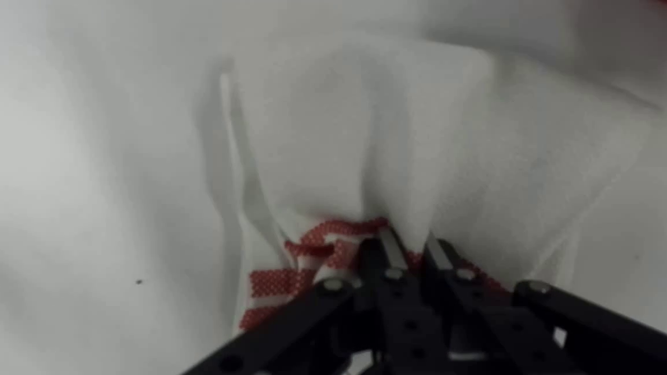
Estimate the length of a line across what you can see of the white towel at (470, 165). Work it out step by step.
True size ≈ 14.5 cm
Endpoints: (235, 185), (638, 152)
Size in pixels = √((638 − 235)² + (185 − 152)²) = 404 px
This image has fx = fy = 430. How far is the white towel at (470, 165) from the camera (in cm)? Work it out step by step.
Distance from the camera = focal length × true size / size in pixels = 430 × 14.5 / 404 = 15.4 cm
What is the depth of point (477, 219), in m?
0.16
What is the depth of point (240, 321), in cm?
16.5
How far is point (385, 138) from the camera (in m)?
0.15
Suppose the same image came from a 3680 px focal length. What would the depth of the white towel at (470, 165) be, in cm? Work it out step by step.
Distance from the camera = focal length × true size / size in pixels = 3680 × 14.5 / 404 = 132.1 cm
